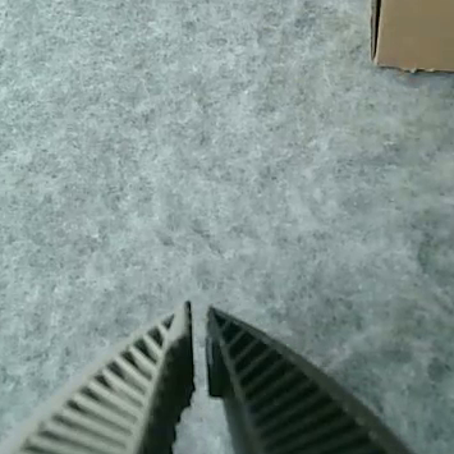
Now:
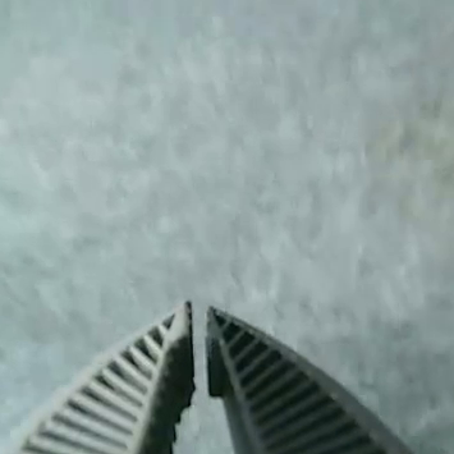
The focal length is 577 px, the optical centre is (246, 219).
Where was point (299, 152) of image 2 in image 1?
[180, 50]
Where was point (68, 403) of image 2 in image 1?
on the gripper
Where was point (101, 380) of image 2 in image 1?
on the gripper
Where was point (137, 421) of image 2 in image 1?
on the gripper
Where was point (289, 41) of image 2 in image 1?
out of view
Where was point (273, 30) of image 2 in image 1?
out of view
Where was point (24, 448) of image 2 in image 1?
on the gripper
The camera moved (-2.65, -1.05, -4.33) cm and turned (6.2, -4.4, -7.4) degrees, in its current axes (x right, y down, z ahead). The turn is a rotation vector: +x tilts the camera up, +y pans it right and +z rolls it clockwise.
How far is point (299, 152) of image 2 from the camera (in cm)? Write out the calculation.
In image 1: (180, 50)
Lens distortion: small
Corrected for the turn = (180, 50) rotated by (-6.2, 4.4, 7.4) degrees = (243, 112)
Parallax in x = 243 - 299 = -56 px
Pixels from centre = 243 - 246 = -3 px
Depth = (focal length · move right - pixels from centre · move ahead) / parallax = (577 · (-2.65) - (-3) · (-4.33)) / (-56) = (-1529.05 - 12.99) / (-56) = -1542.04 / (-56) = 27.5 cm
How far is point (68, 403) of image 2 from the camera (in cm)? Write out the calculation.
In image 1: it moves with the camera, so can't triangulate
Depth by eye ≈ 9.3 cm
